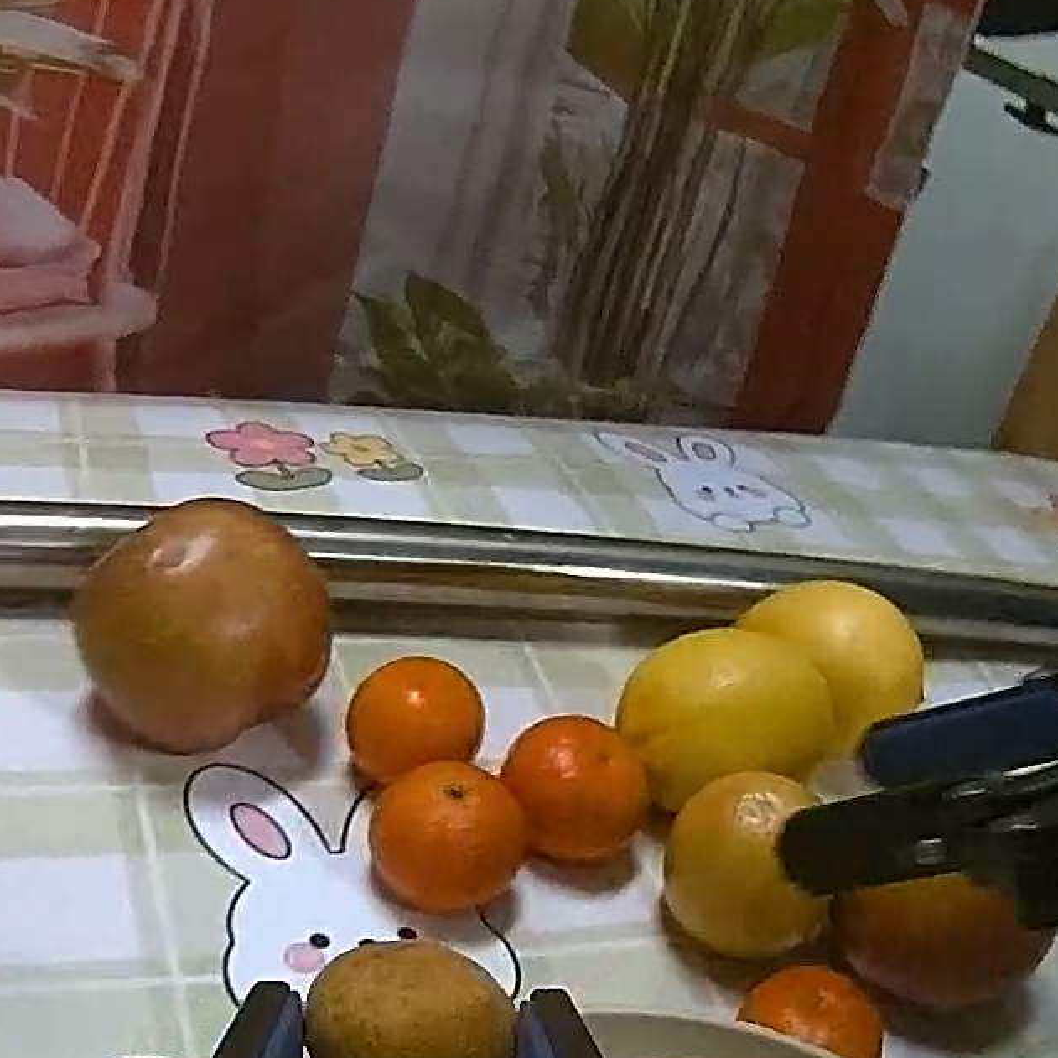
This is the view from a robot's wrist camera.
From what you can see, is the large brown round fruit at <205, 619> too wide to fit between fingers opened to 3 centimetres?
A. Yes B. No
A
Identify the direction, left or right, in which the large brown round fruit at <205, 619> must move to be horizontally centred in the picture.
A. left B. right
B
